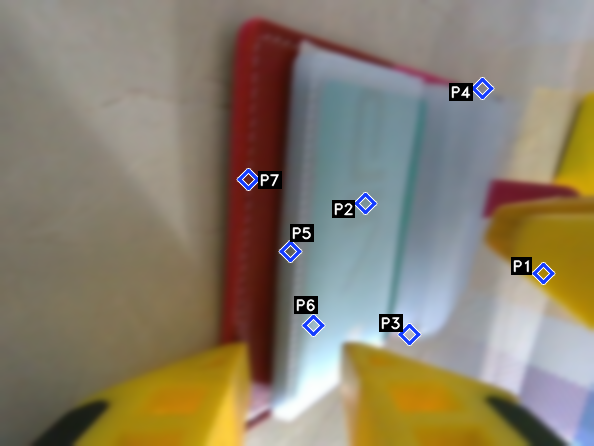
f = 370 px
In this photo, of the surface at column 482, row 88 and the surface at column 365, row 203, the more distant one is the surface at column 482, row 88.
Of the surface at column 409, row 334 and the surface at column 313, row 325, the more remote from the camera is the surface at column 409, row 334.
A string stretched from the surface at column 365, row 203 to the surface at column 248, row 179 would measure 37 millimeters.
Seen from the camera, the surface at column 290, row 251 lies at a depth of 86 millimeters.
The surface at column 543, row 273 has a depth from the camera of 96 millimeters.
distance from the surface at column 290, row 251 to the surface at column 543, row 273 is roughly 69 millimeters
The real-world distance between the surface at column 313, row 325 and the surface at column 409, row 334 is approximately 69 millimeters.
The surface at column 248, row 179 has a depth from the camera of 80 millimeters.
